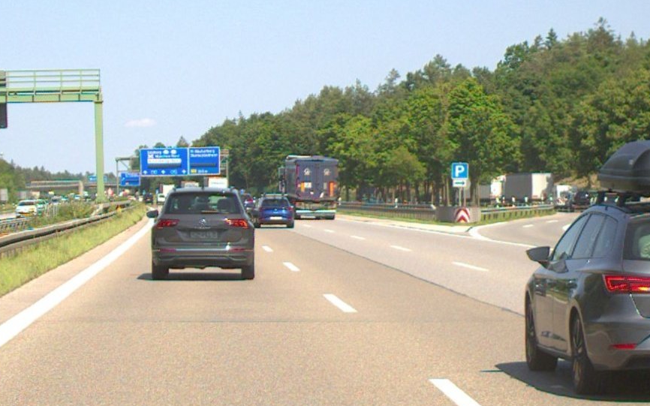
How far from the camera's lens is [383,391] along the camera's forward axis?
19003 mm

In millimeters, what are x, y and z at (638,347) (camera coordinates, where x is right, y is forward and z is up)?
(2083, 17175, -956)

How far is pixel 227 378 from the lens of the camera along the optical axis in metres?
20.2

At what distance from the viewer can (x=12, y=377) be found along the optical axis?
20293 mm

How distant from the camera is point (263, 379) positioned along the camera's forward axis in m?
20.3

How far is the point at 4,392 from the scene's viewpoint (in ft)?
60.9

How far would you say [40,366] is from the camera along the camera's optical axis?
21.3 meters

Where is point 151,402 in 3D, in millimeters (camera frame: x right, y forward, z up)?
(-1211, 17973, -1389)

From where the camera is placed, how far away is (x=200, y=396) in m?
18.5

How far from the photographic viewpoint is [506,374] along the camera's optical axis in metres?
20.8

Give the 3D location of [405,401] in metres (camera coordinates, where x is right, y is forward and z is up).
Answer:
(0.57, 18.19, -1.40)

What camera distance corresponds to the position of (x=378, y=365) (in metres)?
21.8
